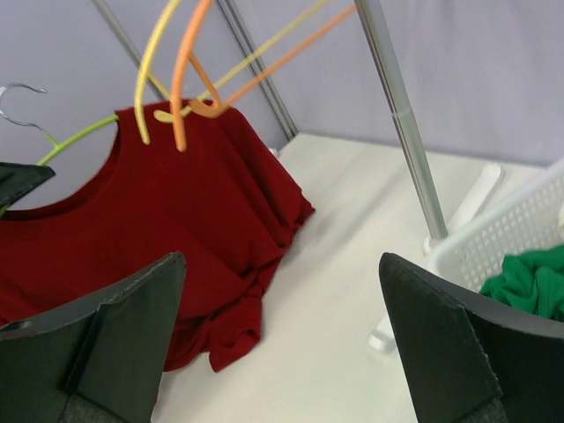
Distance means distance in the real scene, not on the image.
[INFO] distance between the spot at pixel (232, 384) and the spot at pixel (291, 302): 0.16 meters
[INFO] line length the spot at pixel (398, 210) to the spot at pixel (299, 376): 0.33 meters
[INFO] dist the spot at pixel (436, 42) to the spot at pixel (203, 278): 0.52 meters
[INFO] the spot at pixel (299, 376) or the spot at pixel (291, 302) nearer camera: the spot at pixel (299, 376)
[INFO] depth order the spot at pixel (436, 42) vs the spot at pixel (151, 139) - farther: the spot at pixel (436, 42)
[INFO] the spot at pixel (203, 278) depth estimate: 0.55 meters
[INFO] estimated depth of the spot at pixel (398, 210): 0.63 meters
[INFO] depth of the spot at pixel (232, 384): 0.53 meters
